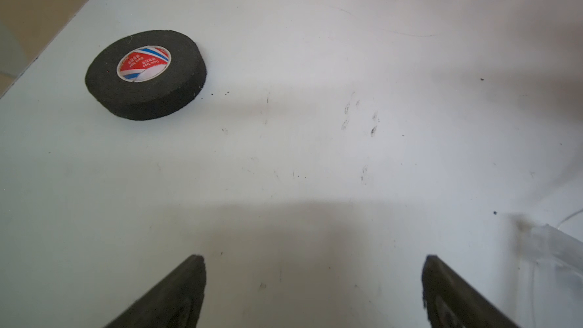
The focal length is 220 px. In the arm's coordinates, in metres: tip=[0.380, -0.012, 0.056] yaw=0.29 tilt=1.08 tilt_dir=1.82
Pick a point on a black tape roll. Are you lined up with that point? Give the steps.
Black tape roll: pixel (145, 77)
Where the gripper would land if it went straight down: (310, 278)
Gap right in the picture: about -0.138 m
Gap up in the picture: about 0.132 m
Picture right, in the arm's axes = (cos(yaw), sin(yaw)) = (cos(0.29), sin(0.29)) = (0.958, 0.286)
Picture up, in the arm's axes = (-sin(yaw), cos(yaw)) = (-0.286, 0.958)
Move = gap right * picture right + gap up * picture up = -0.138 * (0.958, 0.286) + 0.132 * (-0.286, 0.958) = (-0.170, 0.087) m
Target = tip + move = (0.380, -0.012) + (-0.170, 0.087) = (0.210, 0.075) m
Length of the move = sqrt((-0.170)^2 + 0.087^2) = 0.191 m
Lined up (within 0.02 m)? 0.191 >= 0.02, so no
